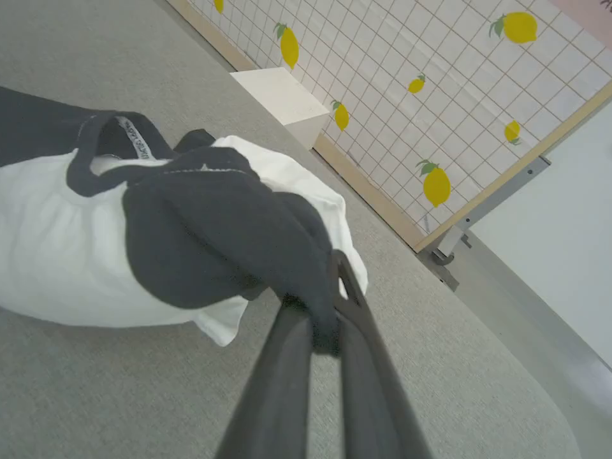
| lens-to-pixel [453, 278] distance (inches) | 38.3 |
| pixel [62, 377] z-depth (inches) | 7.7 |
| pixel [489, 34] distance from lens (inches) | 24.3 |
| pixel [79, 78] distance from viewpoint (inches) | 13.2 |
